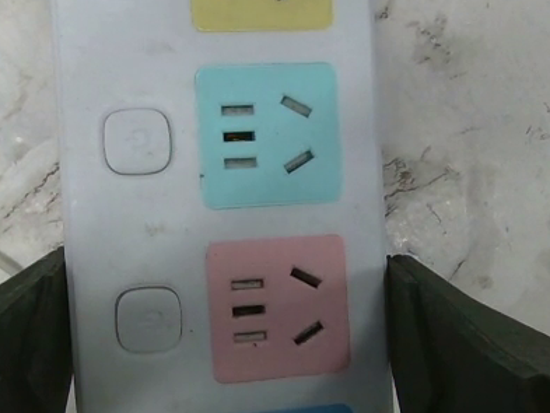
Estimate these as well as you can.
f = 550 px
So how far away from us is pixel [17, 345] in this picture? 0.105 meters.
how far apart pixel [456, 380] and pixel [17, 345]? 0.083 meters.
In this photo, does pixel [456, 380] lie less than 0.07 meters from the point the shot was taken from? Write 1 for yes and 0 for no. 0
